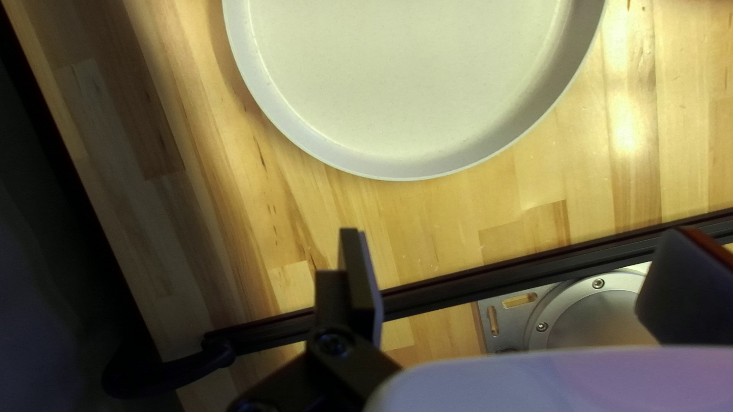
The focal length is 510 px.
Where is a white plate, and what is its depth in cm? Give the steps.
Pixel: (405, 73)
Opposite edges: (245, 81), (570, 81)
Apparent span = 570 - 245 = 325 px
True span ≈ 22.5 cm
Distance from the camera = focal length · true span / apparent span = 510 · 22.5 / 325 = 35.3 cm
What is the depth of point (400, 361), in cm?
45.3
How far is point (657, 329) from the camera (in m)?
0.14
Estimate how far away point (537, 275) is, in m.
0.41
